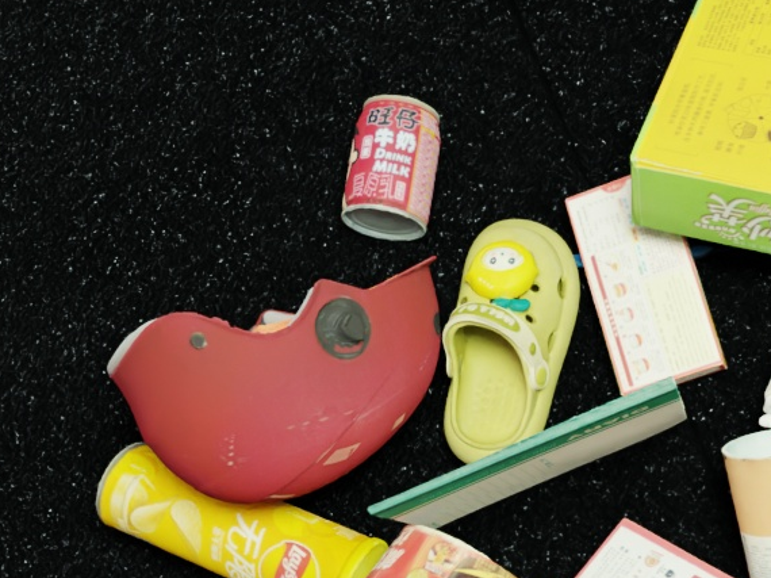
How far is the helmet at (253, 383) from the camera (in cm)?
87.0
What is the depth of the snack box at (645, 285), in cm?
90.4
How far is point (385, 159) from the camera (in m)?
0.92
